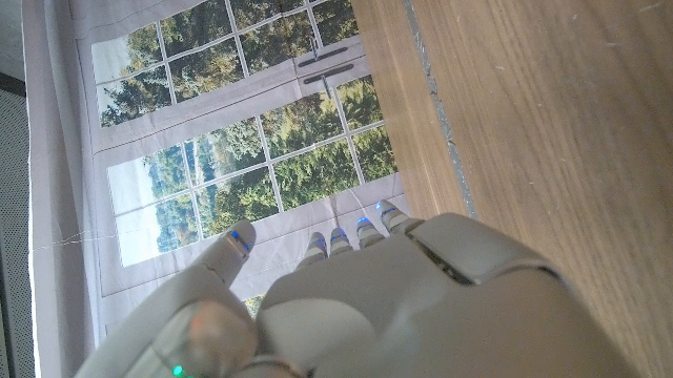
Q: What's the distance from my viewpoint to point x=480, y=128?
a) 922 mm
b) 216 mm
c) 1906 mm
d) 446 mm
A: b
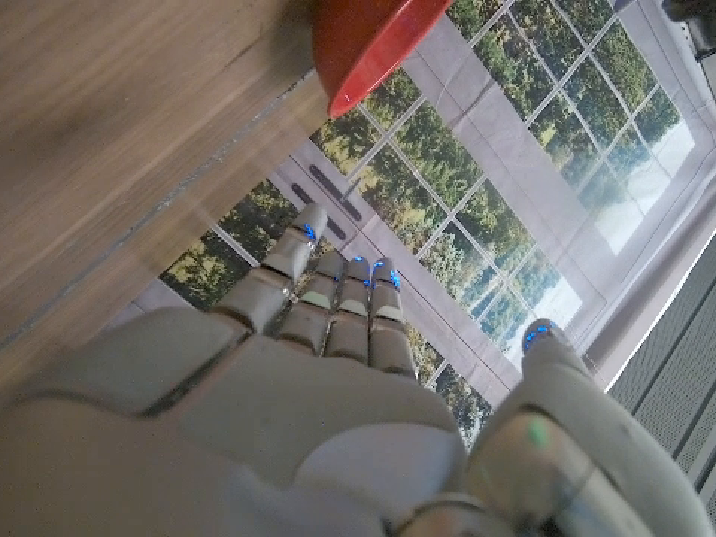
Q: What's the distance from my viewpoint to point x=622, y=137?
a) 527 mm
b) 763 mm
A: b
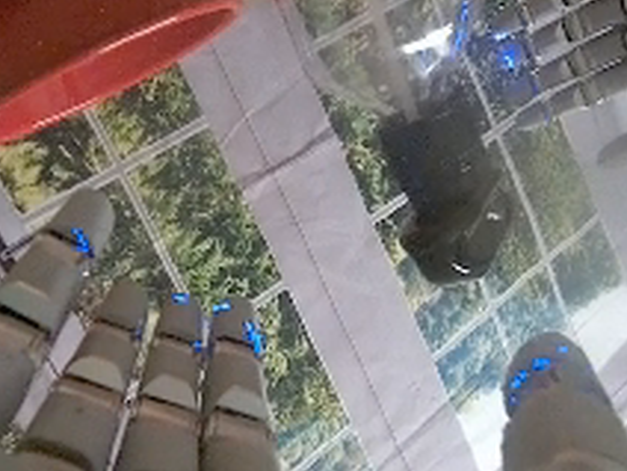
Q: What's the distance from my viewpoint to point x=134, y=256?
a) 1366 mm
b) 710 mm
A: b
